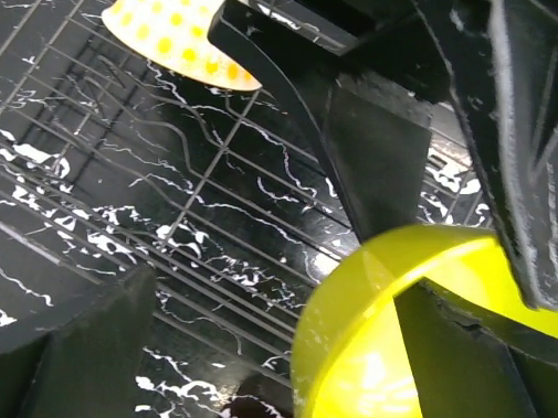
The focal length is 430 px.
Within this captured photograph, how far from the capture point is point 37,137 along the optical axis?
0.371 meters

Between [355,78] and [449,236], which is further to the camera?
[355,78]

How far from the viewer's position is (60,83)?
0.380 meters

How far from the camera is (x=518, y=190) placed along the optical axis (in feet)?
0.342

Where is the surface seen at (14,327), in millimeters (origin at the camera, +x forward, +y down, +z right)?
(88, 24, -54)

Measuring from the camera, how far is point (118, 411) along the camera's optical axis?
0.378 feet

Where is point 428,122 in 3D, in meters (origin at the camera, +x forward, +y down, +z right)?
(0.184, -0.037, 0.064)

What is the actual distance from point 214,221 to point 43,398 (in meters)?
0.295

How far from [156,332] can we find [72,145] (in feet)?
0.579

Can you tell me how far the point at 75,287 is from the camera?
13.97 inches

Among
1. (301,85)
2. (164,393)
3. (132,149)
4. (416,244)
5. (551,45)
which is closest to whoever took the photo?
(551,45)

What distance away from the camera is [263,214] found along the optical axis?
14.71 inches

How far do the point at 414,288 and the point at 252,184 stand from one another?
0.261 meters

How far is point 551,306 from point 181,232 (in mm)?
299

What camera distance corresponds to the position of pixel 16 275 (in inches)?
13.91

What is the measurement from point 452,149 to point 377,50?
263mm

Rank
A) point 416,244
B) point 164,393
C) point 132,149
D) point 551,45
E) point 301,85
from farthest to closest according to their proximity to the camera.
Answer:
point 132,149, point 164,393, point 301,85, point 416,244, point 551,45

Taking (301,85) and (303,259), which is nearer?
(301,85)

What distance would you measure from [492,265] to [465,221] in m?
0.249

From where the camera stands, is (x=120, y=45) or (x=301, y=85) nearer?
(x=301, y=85)

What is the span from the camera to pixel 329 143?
16.5 centimetres

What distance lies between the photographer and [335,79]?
169 millimetres

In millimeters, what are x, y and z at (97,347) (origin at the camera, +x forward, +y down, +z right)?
(101, 33, -43)
